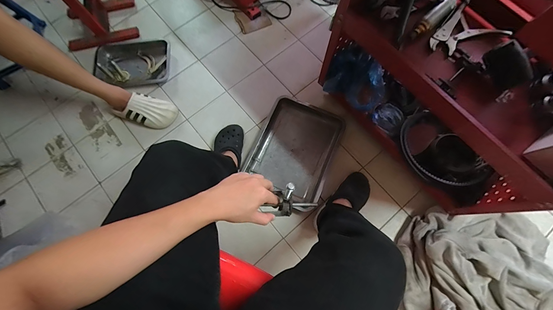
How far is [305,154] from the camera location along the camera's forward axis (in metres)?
0.932

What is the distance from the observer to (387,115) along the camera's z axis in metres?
0.849

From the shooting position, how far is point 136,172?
0.427 metres

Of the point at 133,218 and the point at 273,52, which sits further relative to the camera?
the point at 273,52

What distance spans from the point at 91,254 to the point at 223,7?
3.586 ft

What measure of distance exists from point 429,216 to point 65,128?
133.3 centimetres

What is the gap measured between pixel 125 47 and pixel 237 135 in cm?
57.2

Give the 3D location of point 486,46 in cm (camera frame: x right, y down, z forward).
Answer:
(52.9, -27.4, 60.9)

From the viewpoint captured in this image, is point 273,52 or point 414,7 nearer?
point 414,7

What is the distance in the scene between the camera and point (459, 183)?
0.765 meters

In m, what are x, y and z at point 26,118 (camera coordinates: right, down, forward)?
(-0.910, -0.131, 0.879)

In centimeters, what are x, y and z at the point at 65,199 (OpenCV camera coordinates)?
(-72.8, 15.4, 83.3)

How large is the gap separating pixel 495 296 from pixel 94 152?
4.738 feet

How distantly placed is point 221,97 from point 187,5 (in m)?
0.482

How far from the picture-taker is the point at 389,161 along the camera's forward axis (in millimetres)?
913

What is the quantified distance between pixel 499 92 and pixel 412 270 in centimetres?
57.7

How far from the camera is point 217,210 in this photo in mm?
359

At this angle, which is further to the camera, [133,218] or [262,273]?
[262,273]

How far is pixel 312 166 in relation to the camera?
3.013 feet

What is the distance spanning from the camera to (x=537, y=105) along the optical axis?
1.882ft

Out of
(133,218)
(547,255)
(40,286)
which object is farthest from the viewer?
(547,255)

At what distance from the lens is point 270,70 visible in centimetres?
100.0

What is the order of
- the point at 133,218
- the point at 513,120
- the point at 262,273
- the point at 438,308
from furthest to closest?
1. the point at 438,308
2. the point at 513,120
3. the point at 262,273
4. the point at 133,218
